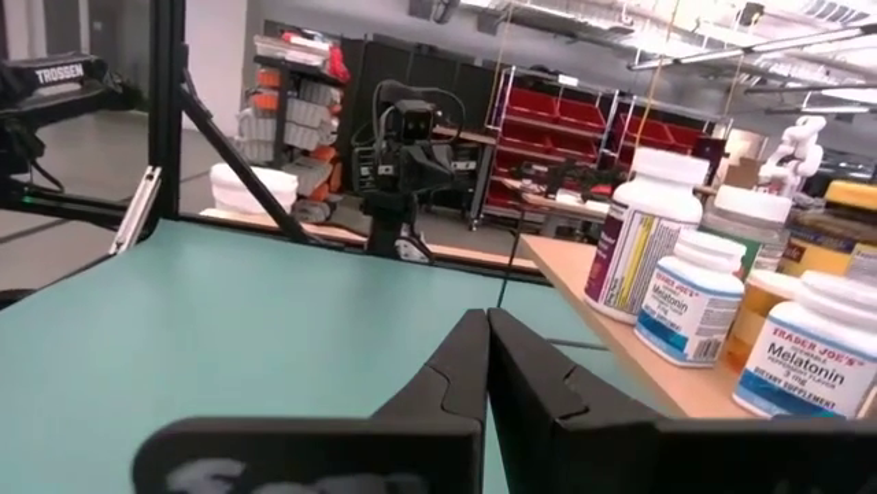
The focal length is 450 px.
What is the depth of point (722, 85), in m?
4.640
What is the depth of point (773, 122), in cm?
463.3
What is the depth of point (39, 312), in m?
0.441
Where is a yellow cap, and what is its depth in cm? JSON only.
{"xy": [854, 194], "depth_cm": 32.5}
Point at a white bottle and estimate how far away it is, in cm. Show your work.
Location: (695, 287)
Opposite edges: (669, 360), (715, 237)
Span in the image = sqrt((715 - 669)^2 + (360 - 237)^2) = 131 px
Physical span: about 8.4 cm
Distance = focal length * physical span / span in the image = 450 * 8.4 / 131 = 28.9 cm
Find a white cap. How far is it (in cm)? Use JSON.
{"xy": [674, 166], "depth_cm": 31.2}
